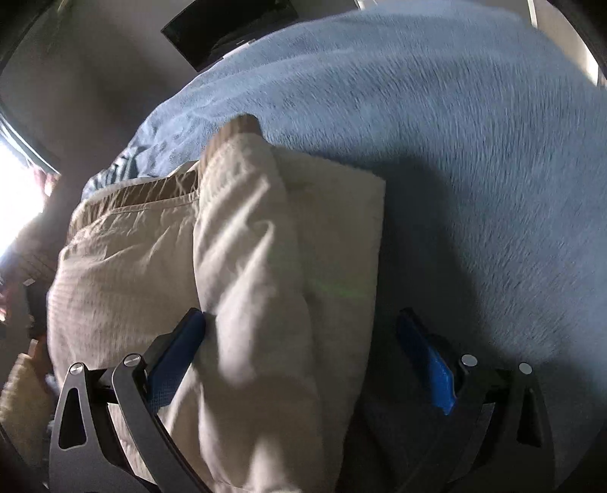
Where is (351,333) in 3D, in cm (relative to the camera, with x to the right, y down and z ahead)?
(2.2, 3.7, 9.5)

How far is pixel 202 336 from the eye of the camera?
0.100 m

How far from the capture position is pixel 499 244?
88 millimetres

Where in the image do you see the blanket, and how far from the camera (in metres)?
(474, 170), 0.099 metres

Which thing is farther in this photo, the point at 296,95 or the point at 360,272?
the point at 296,95

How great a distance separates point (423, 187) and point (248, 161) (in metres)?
0.093

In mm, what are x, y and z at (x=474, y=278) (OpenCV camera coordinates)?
(87, 16, 94)

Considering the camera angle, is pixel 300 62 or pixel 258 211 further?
pixel 300 62

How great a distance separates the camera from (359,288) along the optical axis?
10.0cm

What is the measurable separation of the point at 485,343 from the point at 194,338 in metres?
0.140

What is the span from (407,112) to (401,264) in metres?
0.095

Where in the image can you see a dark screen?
(228, 31)

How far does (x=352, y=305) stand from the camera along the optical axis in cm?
9.8

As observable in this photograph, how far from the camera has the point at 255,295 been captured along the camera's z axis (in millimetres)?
86

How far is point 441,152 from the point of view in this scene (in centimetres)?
11.1

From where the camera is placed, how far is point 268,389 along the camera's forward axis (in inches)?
2.96

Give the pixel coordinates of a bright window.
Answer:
[19, 190]

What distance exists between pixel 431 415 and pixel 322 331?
7.3cm

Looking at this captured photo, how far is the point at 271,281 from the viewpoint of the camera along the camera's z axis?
8.7cm
